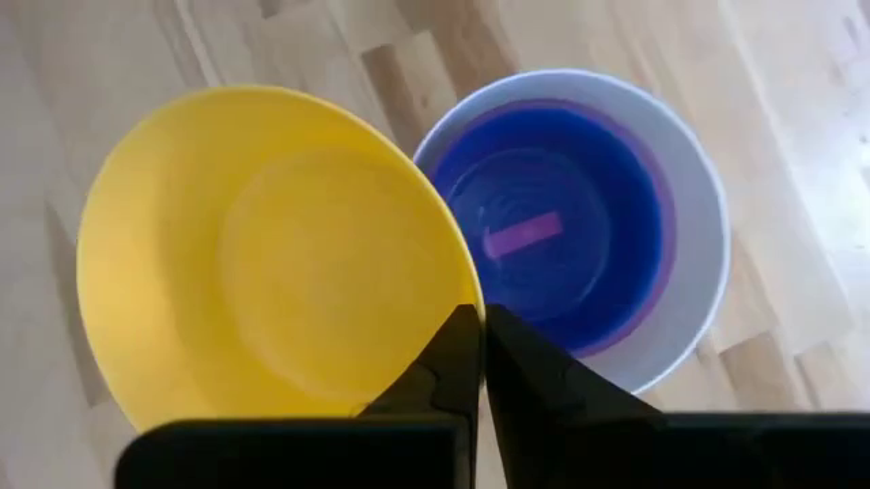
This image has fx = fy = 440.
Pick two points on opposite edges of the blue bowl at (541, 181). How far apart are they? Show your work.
Actual span ≈ 12.0 cm
Opposite edges: (508, 107), (613, 338)
Apparent span = √((613 - 508)² + (338 - 107)²) = 254 px
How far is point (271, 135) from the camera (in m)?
0.128
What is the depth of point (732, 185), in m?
0.272
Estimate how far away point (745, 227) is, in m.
0.271
